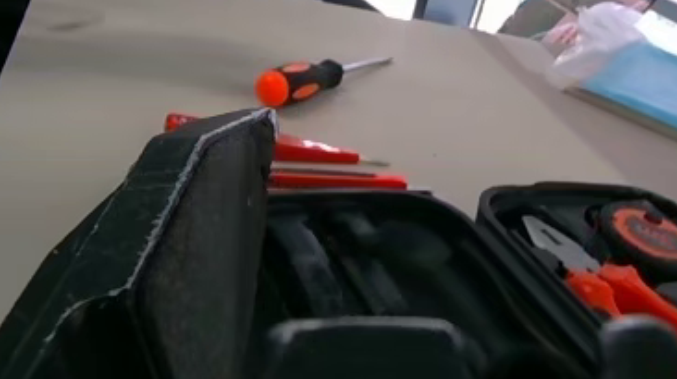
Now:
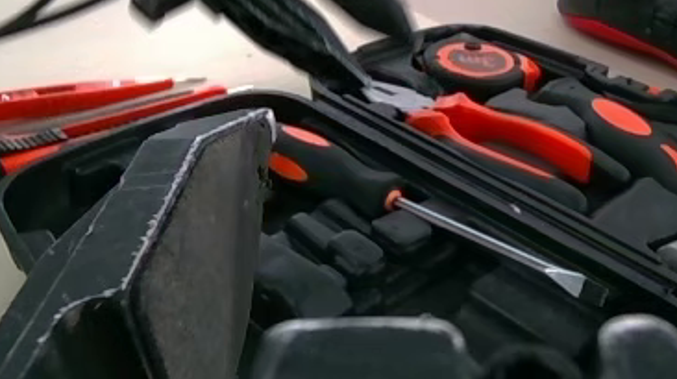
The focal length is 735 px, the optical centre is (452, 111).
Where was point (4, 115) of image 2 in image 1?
hidden
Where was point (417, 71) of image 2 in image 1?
[588, 226]
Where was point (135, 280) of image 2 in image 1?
on the gripper
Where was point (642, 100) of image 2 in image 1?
out of view
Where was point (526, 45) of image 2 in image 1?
out of view
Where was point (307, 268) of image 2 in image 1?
out of view
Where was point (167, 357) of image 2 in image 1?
on the gripper
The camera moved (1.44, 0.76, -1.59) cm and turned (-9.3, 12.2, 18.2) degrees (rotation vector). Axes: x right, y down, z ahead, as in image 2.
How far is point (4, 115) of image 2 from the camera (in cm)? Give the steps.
In image 1: hidden, so can't triangulate
Depth ≈ 35.6 cm
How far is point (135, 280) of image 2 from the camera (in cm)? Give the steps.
In image 1: it moves with the camera, so can't triangulate
Depth ≈ 6.0 cm
